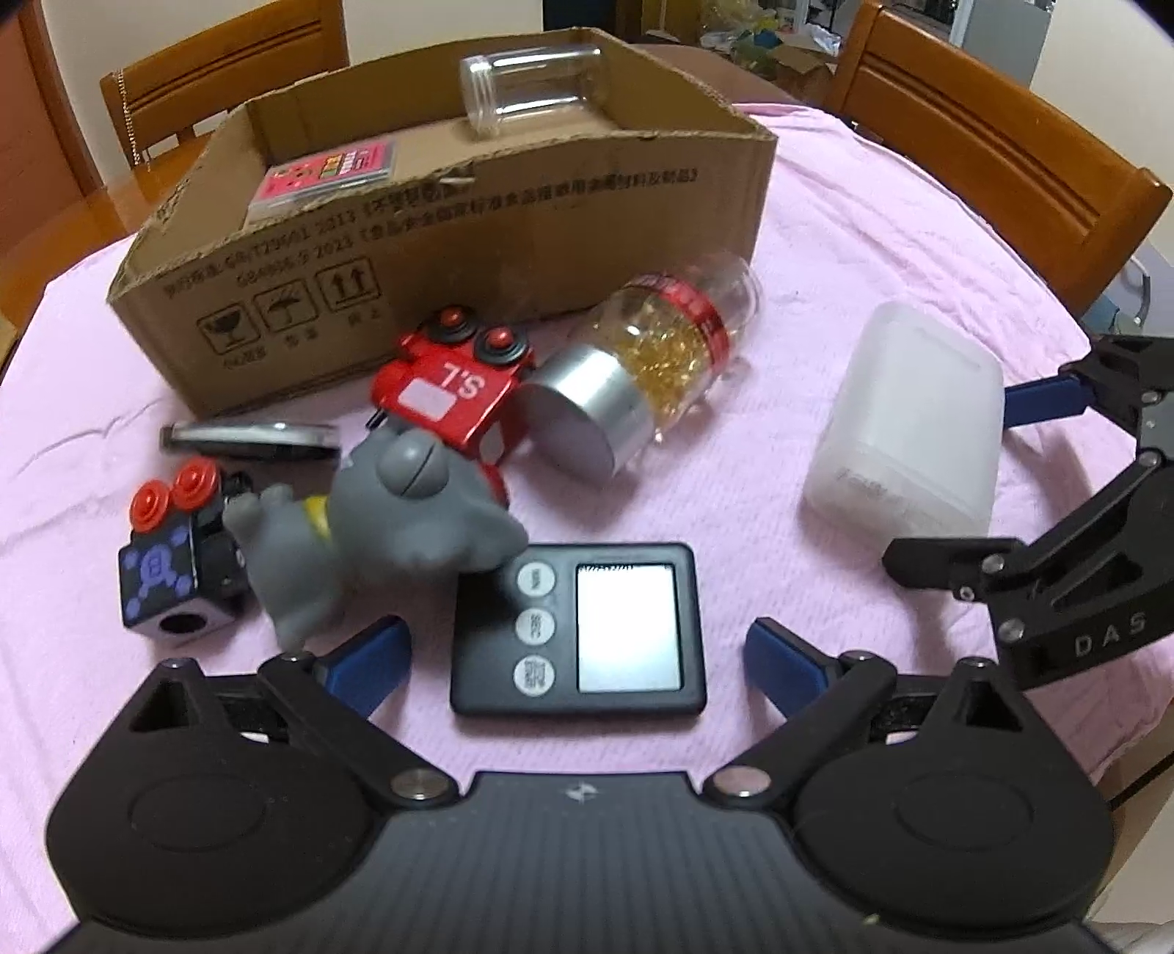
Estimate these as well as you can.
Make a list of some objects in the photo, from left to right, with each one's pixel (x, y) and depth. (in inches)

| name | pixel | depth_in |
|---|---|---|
| black toy block | [182, 576] | 5.1 |
| gray plastic animal toy | [404, 508] | 4.8 |
| clear plastic jar | [499, 89] | 10.5 |
| cardboard box | [531, 222] | 6.6 |
| black digital timer | [558, 630] | 5.7 |
| glitter jar with silver lid | [643, 357] | 6.1 |
| clear plastic jar | [673, 334] | 6.2 |
| cardboard box | [803, 69] | 81.1 |

